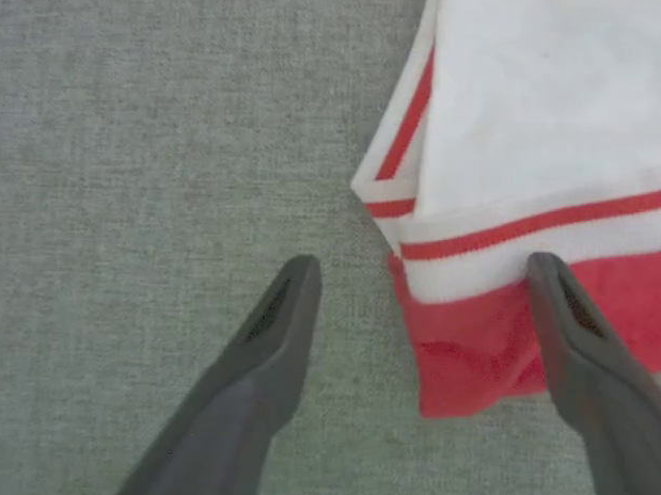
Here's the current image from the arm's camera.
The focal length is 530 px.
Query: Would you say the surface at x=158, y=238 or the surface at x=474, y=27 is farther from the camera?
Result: the surface at x=158, y=238
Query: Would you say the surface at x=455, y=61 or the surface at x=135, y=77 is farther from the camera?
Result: the surface at x=135, y=77
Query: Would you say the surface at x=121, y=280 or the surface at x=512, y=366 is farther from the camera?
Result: the surface at x=121, y=280
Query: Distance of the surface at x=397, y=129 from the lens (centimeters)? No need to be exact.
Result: 12 centimetres
